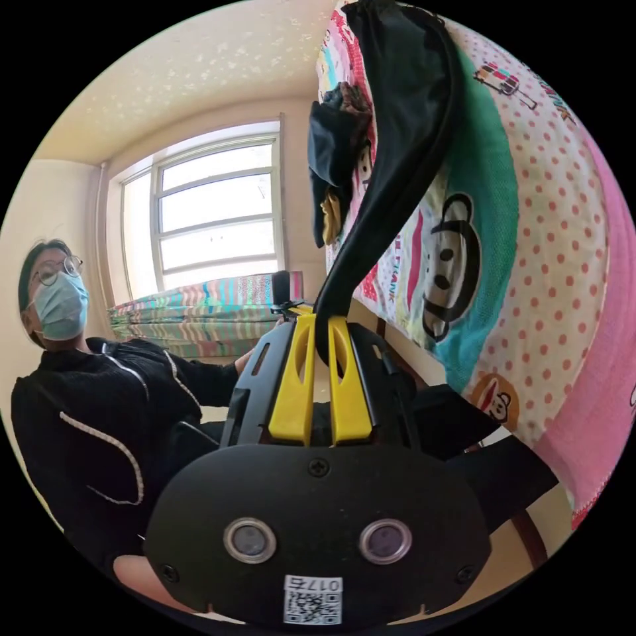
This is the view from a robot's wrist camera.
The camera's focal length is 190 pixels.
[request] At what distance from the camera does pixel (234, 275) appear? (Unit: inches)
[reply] The camera is separated from pixel (234, 275) by 59 inches.
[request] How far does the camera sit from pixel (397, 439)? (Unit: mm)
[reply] The distance between the lens and pixel (397, 439) is 55 millimetres.
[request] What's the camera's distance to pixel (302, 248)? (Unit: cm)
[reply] From the viewpoint of this photo, pixel (302, 248) is 131 centimetres away.
